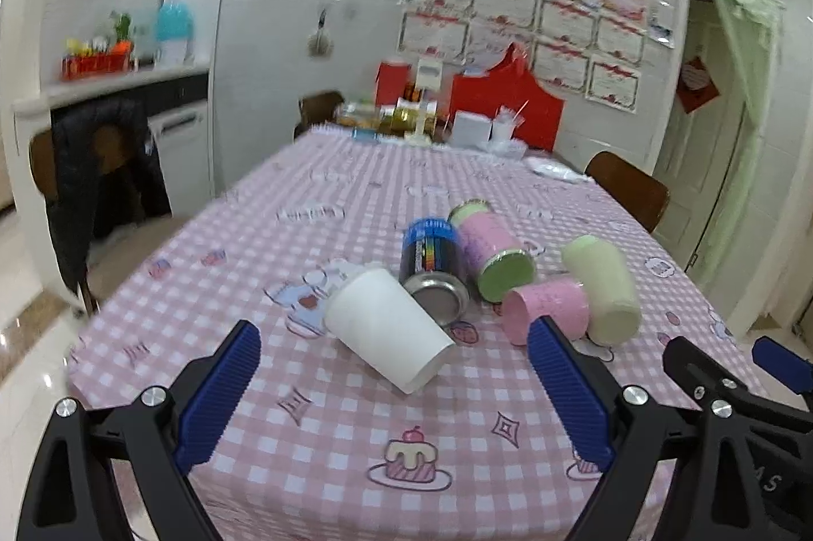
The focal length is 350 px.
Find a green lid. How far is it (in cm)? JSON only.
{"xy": [506, 278], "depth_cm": 34.8}
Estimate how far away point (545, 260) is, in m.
0.47
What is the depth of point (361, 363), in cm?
27.2
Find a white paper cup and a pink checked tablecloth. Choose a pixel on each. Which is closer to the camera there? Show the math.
White paper cup: pixel (387, 328), depth ~ 24.1 cm
Pink checked tablecloth: pixel (332, 443), depth ~ 20.2 cm
Comparison: 20.2 < 24.1
Answer: pink checked tablecloth
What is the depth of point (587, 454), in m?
0.07
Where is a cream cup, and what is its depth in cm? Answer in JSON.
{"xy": [607, 286], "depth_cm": 31.0}
